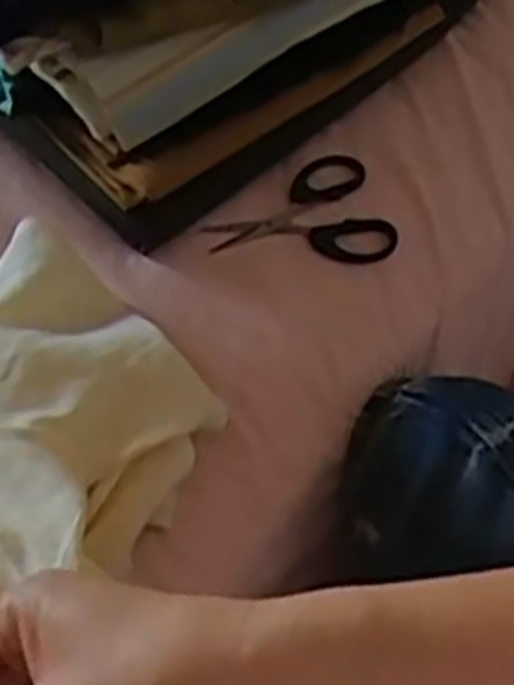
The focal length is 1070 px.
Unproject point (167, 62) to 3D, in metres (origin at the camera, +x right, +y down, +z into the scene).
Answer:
(-0.045, -0.140, 0.525)

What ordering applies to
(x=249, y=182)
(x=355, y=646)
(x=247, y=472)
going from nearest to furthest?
(x=355, y=646), (x=247, y=472), (x=249, y=182)

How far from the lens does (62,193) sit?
56.9 cm

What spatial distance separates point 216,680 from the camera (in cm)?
32.9

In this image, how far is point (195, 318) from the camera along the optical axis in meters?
0.537

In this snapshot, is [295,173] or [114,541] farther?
[295,173]

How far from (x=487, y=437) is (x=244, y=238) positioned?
0.166 metres

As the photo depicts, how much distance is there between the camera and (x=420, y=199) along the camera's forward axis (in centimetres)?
61.0

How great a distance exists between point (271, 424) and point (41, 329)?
124 mm

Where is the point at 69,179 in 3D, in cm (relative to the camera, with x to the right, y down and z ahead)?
(-10.0, -8.7, 56.9)

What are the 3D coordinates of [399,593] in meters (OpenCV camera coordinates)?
(0.045, 0.078, 0.342)

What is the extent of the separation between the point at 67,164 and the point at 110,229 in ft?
0.138

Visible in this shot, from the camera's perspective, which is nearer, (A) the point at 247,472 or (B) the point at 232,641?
(B) the point at 232,641

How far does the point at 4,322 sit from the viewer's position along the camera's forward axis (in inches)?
18.86

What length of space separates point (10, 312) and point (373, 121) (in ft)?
0.848

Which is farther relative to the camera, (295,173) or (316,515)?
(295,173)

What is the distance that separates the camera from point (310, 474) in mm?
542

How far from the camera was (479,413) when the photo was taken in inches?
20.97

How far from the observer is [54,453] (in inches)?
17.24

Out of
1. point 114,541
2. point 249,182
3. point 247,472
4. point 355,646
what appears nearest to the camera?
point 355,646

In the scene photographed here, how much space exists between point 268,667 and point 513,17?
0.553 m

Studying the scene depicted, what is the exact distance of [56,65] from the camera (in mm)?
534

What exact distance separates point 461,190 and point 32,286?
0.271m
